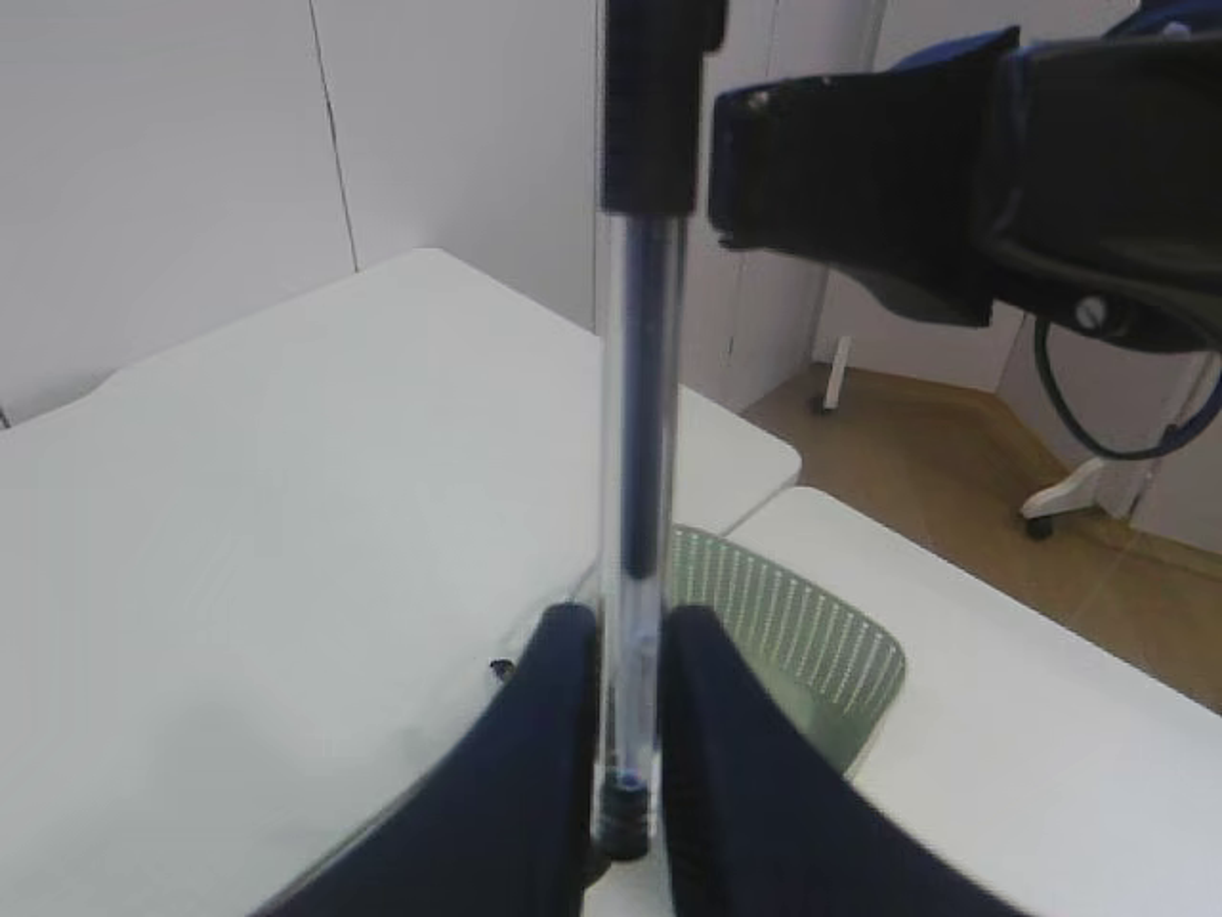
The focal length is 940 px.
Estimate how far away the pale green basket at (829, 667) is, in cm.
63.7
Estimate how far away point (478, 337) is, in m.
1.045
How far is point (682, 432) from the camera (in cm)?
92.2
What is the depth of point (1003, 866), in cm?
59.0
